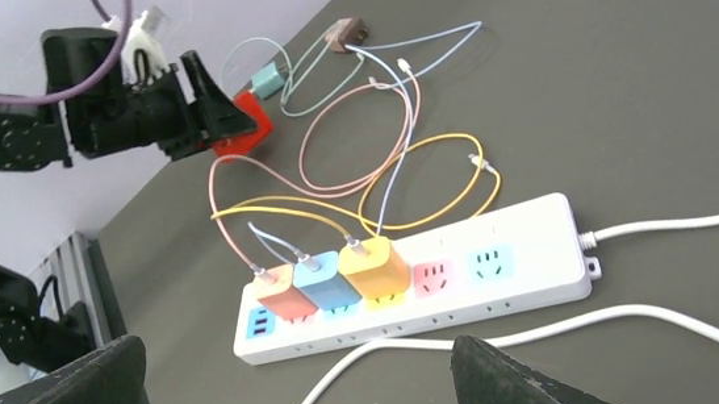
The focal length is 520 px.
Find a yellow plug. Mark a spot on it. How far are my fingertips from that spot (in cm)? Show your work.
Where the fingertips would meet: pixel (297, 348), depth ~ 14.9 cm
Yellow plug: pixel (376, 273), depth ~ 38.6 cm
Forward = object depth - fingertip depth = 38.6 - 14.9 = 23.7 cm
Right of the fingertips ~ 5.3 cm
Down from the fingertips ~ -2.4 cm
Distance = sqrt(forward**2 + right**2 + down**2) = sqrt(23.7**2 + 5.3**2 + (-2.4)**2) = 24.4 cm
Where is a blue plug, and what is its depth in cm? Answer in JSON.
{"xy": [324, 286], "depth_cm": 40.9}
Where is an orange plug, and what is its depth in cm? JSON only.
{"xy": [285, 291], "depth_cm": 42.1}
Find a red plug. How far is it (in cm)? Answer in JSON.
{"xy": [259, 125], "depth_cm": 65.8}
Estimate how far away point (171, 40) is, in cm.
81.1
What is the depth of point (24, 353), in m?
0.596
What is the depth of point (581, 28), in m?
0.489
